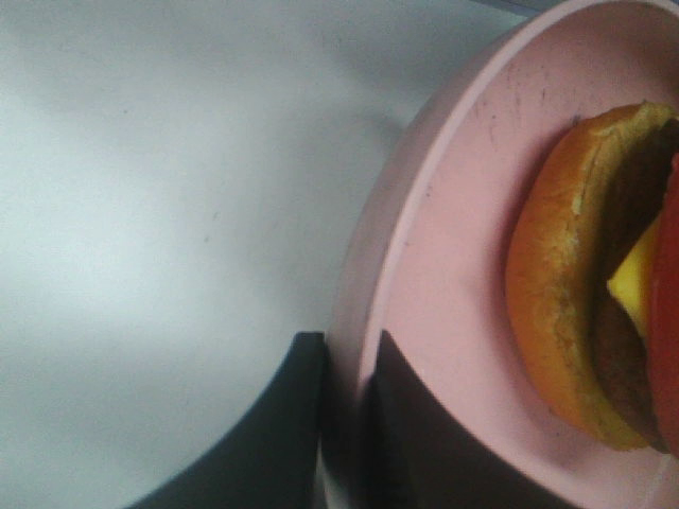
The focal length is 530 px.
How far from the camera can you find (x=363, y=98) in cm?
25.7

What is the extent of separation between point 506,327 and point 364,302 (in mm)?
78

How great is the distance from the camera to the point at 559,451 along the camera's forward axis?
0.167 metres

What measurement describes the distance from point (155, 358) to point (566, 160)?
0.172 metres

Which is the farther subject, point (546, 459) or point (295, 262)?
point (295, 262)

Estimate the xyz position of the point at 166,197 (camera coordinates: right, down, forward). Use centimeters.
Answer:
(-6.8, -1.4, 20.9)

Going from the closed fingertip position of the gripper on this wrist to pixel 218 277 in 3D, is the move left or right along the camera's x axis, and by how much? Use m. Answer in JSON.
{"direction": "left", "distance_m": 0.053}

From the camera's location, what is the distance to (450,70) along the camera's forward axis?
287mm

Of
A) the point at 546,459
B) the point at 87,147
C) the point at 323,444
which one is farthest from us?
the point at 87,147

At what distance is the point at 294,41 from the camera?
23.0 cm

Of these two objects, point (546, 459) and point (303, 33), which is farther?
point (303, 33)

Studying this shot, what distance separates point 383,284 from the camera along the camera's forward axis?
97 mm

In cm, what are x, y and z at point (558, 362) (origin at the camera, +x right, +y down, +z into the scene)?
(5.7, 3.4, 13.9)

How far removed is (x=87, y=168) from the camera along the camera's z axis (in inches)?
7.52

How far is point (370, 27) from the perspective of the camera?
25.2cm

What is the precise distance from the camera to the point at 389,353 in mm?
104

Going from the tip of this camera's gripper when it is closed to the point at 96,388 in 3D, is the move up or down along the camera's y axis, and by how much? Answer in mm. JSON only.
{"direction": "down", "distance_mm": 29}

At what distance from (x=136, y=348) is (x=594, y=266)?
0.170m

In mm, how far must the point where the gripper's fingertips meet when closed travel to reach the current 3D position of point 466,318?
46

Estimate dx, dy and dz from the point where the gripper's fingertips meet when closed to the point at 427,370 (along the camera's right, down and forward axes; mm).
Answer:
(23, 5, 18)

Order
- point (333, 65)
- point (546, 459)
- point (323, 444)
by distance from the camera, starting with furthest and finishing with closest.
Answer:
1. point (333, 65)
2. point (546, 459)
3. point (323, 444)

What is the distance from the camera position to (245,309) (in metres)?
0.240

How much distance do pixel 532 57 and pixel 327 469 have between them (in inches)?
4.44

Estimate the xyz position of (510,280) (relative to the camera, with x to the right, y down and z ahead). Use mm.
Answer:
(49, 14, 153)

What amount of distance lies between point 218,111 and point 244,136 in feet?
0.049

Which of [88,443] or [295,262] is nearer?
[88,443]

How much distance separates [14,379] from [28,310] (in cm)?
2.6
